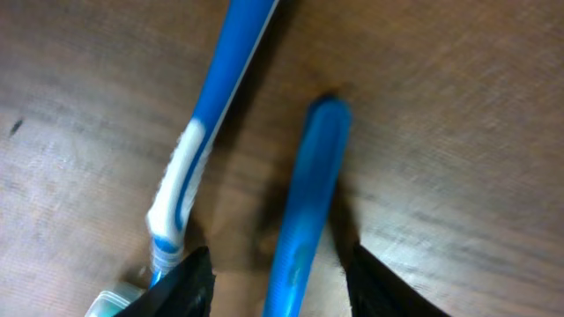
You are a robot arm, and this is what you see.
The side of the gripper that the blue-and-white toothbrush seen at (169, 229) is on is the left.
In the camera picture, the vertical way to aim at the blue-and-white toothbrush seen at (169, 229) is up.
